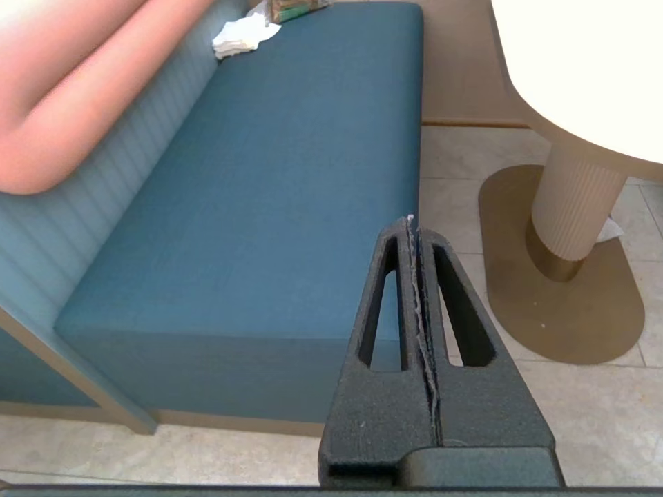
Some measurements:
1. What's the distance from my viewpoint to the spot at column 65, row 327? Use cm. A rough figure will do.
About 61 centimeters from the camera.
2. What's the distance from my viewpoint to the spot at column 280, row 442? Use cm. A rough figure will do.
About 94 centimeters from the camera.
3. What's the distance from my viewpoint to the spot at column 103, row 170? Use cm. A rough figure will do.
About 73 centimeters from the camera.
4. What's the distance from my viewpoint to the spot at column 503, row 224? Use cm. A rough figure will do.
About 125 centimeters from the camera.
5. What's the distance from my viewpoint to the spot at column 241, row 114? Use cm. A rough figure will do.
About 93 centimeters from the camera.
